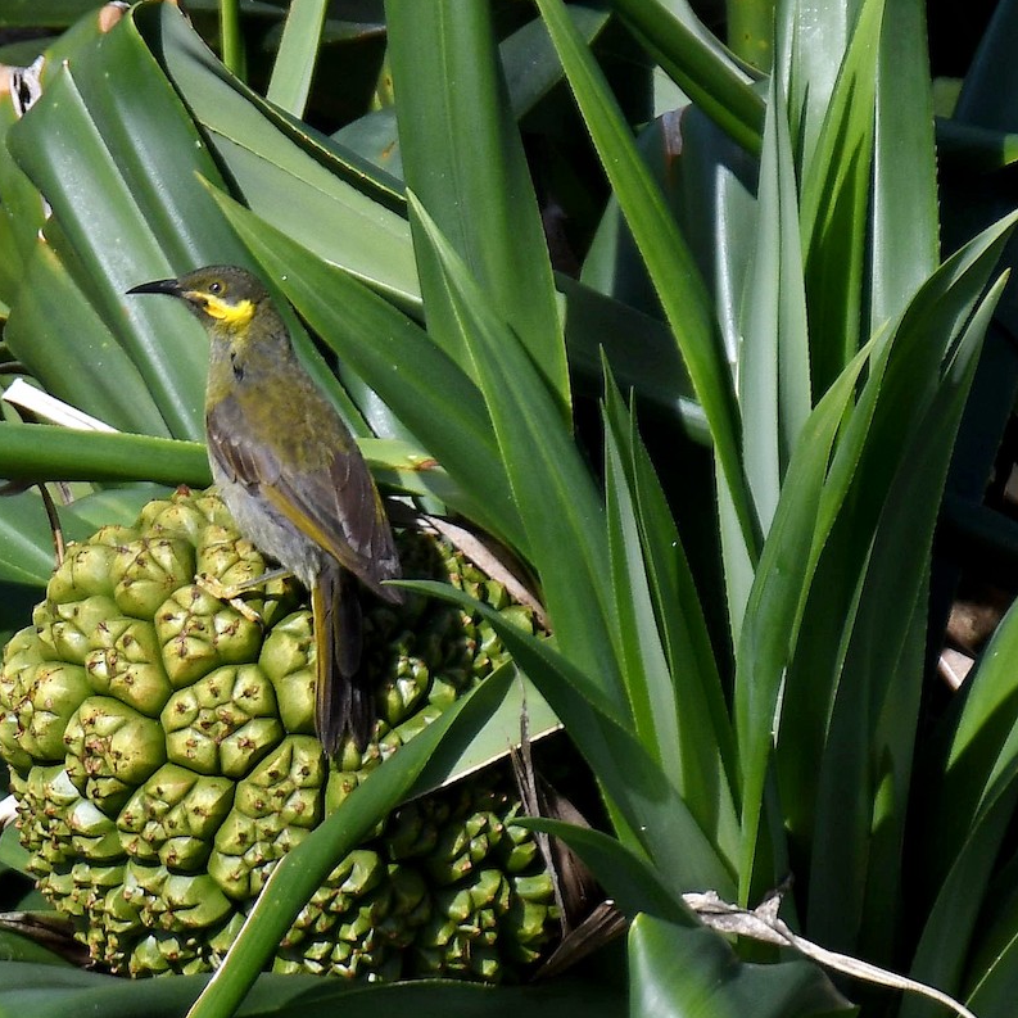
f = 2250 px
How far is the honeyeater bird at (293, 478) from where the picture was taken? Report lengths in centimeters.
Around 73.8cm

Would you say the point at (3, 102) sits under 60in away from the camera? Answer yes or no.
Yes

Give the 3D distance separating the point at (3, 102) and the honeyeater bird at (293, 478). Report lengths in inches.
Around 8.9in

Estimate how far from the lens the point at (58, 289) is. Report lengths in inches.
Around 32.1in

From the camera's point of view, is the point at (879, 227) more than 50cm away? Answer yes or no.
Yes

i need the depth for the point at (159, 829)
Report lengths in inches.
Around 25.4in

